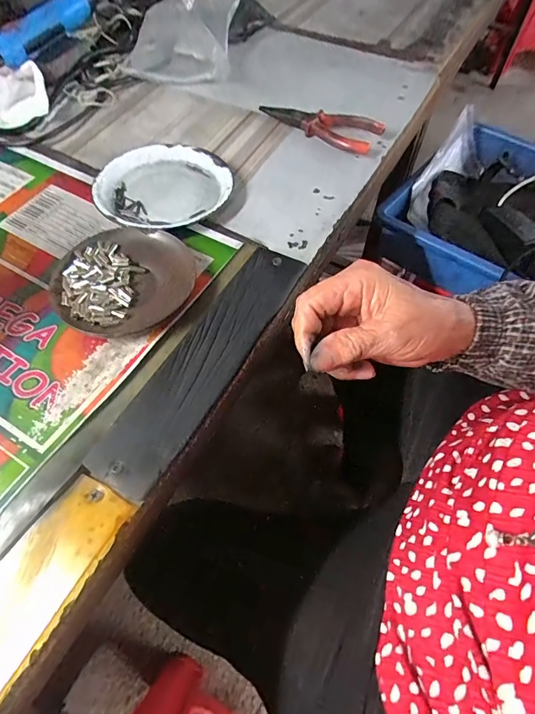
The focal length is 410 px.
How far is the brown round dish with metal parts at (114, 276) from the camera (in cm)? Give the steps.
Edge pixels: (49, 282), (195, 282)
Real size across the view: about 12.3 cm
Apparent size = 195 - 49 = 146 px
Depth = focal length * real size / apparent size = 410 * 12.3 / 146 = 34.5 cm
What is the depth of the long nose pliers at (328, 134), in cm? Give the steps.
Edge pixels: (259, 110), (370, 143)
Real size across the view: about 13.4 cm
Apparent size = sqrt((370 - 259)^2 + (143 - 110)^2) = 116 px
Depth = focal length * real size / apparent size = 410 * 13.4 / 116 = 47.4 cm
